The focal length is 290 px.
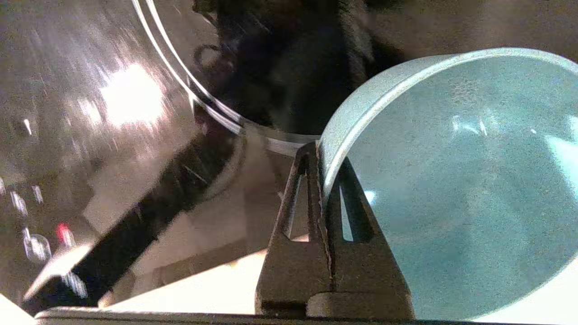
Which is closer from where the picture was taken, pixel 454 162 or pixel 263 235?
pixel 454 162

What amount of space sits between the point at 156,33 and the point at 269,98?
0.200 ft

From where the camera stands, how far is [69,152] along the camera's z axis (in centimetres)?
15.0

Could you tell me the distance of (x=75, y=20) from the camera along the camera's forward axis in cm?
12.4

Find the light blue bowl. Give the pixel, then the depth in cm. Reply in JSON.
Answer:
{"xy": [455, 180], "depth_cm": 16.7}

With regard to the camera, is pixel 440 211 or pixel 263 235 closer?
pixel 440 211

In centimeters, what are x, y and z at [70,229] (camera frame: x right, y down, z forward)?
(-13.1, 3.8, 17.4)

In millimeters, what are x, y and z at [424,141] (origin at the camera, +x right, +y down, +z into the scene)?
(74, -14, 162)

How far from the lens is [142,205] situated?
17.6cm

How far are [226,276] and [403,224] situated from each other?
136 millimetres

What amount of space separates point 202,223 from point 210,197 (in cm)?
2.1

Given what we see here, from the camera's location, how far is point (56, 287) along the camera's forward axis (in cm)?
19.3

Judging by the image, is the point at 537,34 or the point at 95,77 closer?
the point at 95,77

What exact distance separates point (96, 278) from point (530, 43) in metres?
0.316

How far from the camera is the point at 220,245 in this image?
205mm

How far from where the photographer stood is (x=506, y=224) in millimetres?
151

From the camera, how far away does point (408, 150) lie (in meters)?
0.165

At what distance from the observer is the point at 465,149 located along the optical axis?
6.30 inches
